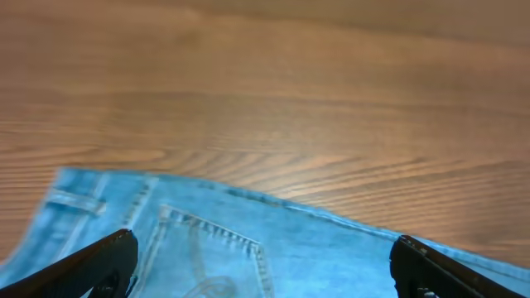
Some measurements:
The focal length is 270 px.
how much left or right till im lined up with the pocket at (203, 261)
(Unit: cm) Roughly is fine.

left by 7 cm

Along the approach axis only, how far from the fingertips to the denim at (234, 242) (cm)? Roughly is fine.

15 cm

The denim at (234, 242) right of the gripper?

no

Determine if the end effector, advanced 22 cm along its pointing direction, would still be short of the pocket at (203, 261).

no

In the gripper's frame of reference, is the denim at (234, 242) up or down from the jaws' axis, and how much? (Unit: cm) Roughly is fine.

down by 15 cm

